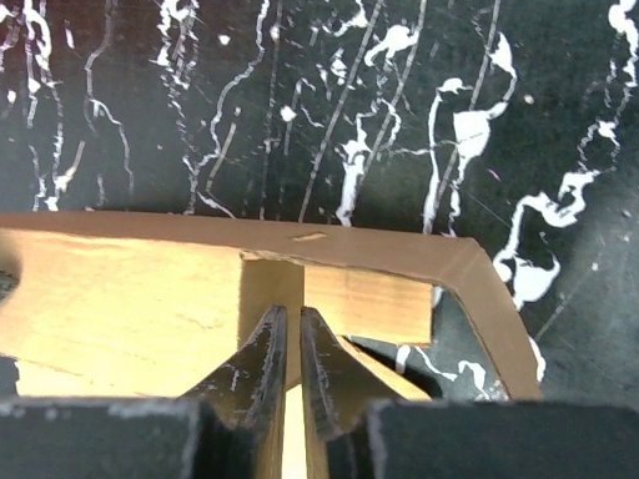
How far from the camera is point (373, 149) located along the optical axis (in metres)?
0.209

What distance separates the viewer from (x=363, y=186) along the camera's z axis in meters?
0.212

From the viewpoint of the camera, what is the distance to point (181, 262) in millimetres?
141

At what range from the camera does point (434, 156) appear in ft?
0.653

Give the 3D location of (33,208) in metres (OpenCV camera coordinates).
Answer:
(-0.177, -0.019, 0.295)

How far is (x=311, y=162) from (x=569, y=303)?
4.69 inches

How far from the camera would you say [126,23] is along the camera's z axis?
251mm

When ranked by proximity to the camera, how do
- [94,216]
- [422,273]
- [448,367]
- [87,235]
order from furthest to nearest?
[94,216], [448,367], [87,235], [422,273]

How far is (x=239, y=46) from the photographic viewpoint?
22.8cm

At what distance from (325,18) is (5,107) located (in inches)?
8.40

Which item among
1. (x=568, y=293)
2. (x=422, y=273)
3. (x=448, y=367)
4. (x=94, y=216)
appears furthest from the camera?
(x=94, y=216)

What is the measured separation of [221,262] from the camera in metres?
0.136

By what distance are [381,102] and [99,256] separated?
12.5 cm

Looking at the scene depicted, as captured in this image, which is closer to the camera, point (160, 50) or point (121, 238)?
point (121, 238)

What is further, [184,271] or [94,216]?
[94,216]

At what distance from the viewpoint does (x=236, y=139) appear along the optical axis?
0.768ft

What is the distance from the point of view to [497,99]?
0.617ft

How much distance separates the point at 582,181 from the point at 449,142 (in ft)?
0.163

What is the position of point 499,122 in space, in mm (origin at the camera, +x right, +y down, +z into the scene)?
(68, -44, 189)

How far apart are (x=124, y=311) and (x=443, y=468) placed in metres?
0.137

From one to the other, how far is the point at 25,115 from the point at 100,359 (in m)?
0.203

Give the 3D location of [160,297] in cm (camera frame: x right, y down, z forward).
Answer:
(-4.8, 1.8, 14.5)
